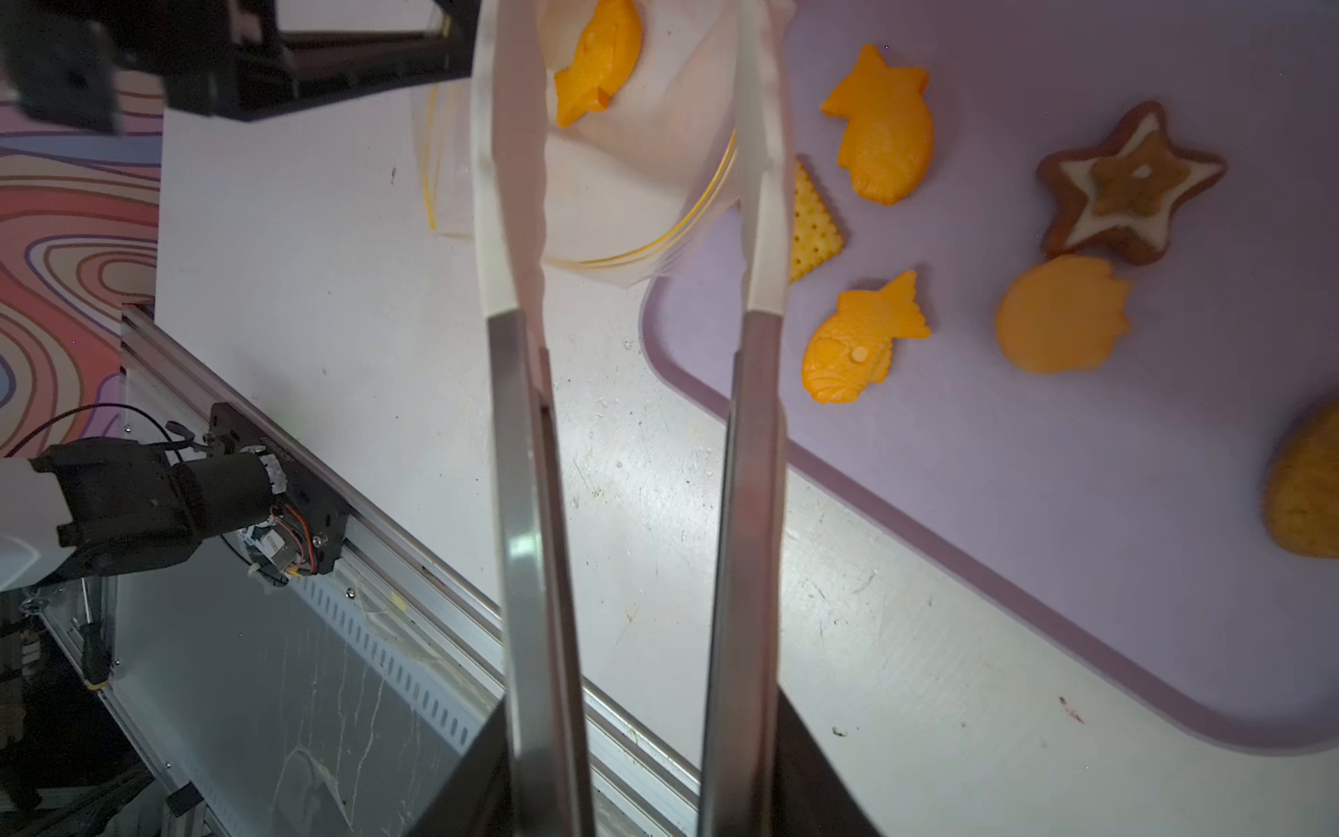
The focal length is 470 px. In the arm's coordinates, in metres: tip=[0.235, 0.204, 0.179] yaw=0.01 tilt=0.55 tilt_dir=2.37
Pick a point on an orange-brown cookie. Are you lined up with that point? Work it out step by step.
Orange-brown cookie: at (1123, 184)
Spot straight below the gripper: (779, 494)
Gap right in the image ~ 0.122 m
Gap up in the image ~ 0.126 m
Image right, in the arm's axes = (cos(yaw), sin(yaw)) = (cos(0.01), sin(0.01)) = (1.000, 0.010)
Image up, in the arm's axes = (-sin(yaw), cos(yaw)) = (-0.010, 1.000)
Move = gap right * image right + gap up * image up = 0.122 * (1.000, 0.010) + 0.126 * (-0.010, 1.000) = (0.121, 0.127) m
Target = tip + move = (0.235, 0.204) + (0.121, 0.127) = (0.356, 0.331) m
Distance to move = sqrt(0.121**2 + 0.127**2) = 0.175 m
Lined up (within 0.02 m)? 0.175 >= 0.02, so no
